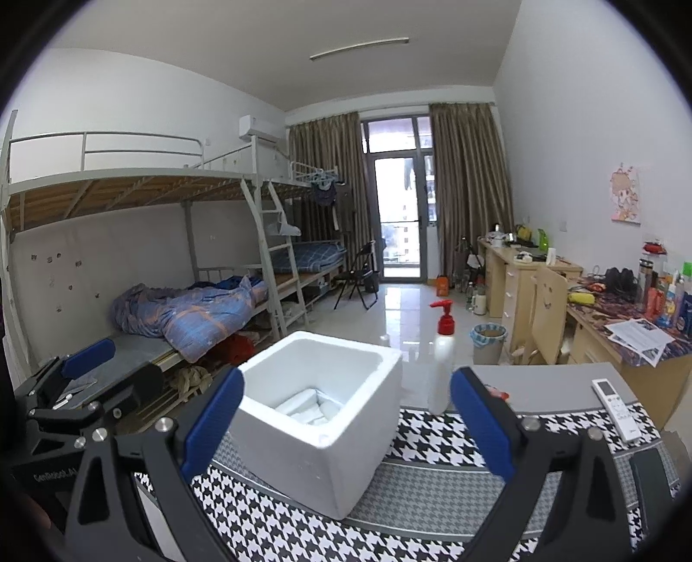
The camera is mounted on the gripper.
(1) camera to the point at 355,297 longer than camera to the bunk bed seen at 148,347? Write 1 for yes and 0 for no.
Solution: 1
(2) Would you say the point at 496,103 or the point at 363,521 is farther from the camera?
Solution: The point at 496,103.
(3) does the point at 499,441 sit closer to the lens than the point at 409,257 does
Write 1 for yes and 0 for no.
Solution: 1
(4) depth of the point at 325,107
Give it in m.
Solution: Around 3.51m.
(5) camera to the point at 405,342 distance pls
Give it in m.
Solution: Around 2.24m.
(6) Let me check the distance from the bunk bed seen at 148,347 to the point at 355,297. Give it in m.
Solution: Around 2.66m.
